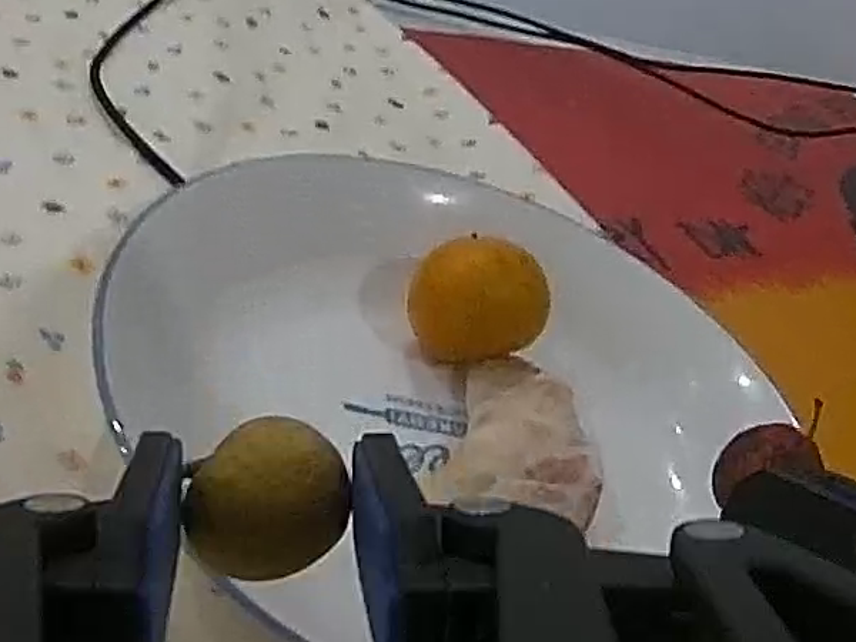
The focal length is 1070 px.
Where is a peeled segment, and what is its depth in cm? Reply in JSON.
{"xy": [528, 448], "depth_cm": 27.6}
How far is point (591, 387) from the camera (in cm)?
32.8
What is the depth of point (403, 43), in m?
0.55
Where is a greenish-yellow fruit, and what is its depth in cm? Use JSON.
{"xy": [267, 498], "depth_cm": 13.8}
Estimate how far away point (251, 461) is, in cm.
14.1
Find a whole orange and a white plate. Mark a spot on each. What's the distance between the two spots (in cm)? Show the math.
Whole orange: at (478, 298), depth ~ 30.7 cm
White plate: at (143, 241), depth ~ 27.8 cm
Difference in the image plane ~ 9.6 cm
Depth difference = 30.7 - 27.8 = 2.9 cm
Straight-line distance = sqrt(difference in the image plane**2 + depth difference**2) = sqrt(9.6**2 + 2.9**2) = 10.0 cm
